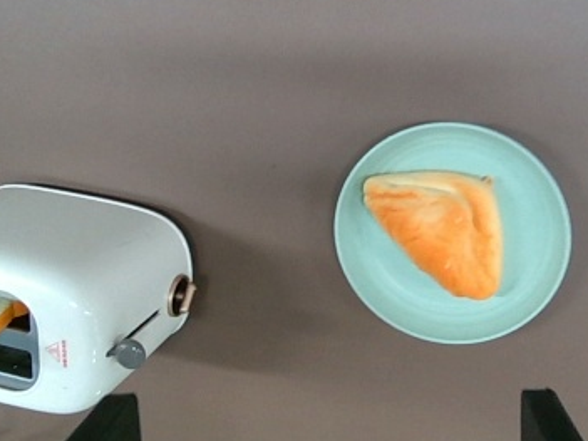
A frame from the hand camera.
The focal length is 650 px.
Looking at this photo, which side of the cream-white toaster holds the toaster button @ (x=128, y=354), right or left?
right
In this photo, which edge of the cream-white toaster faces toward the toaster button @ (x=128, y=354): right or left?
right
